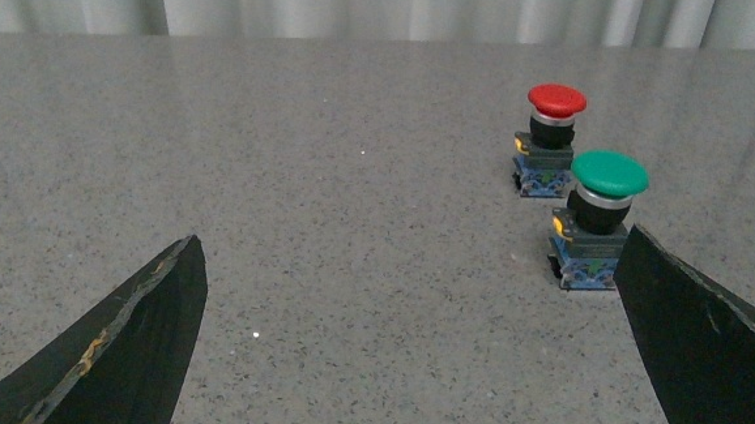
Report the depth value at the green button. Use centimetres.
26.6 cm or so.

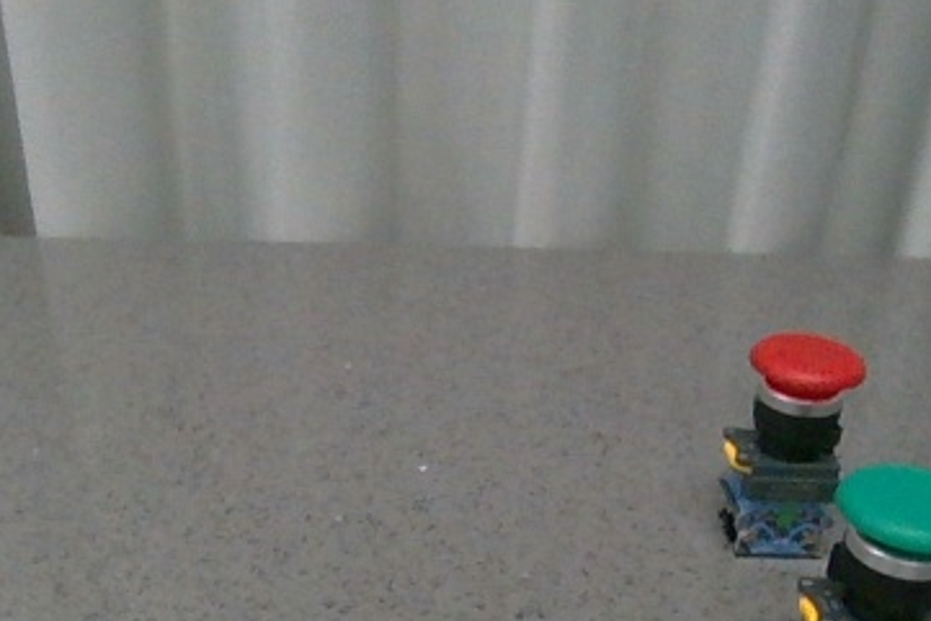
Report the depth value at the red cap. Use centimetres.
34.5 cm or so.

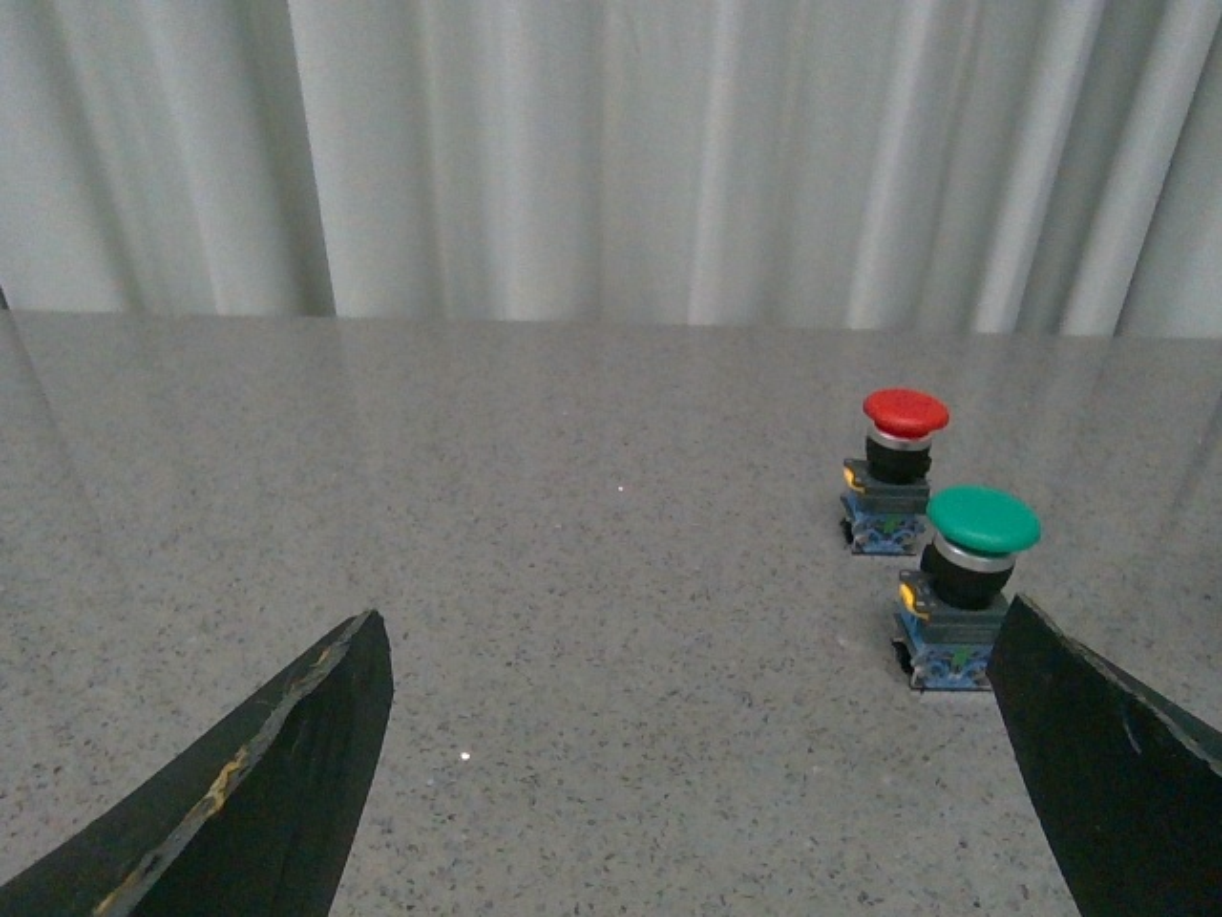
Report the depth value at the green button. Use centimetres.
26.5 cm or so.

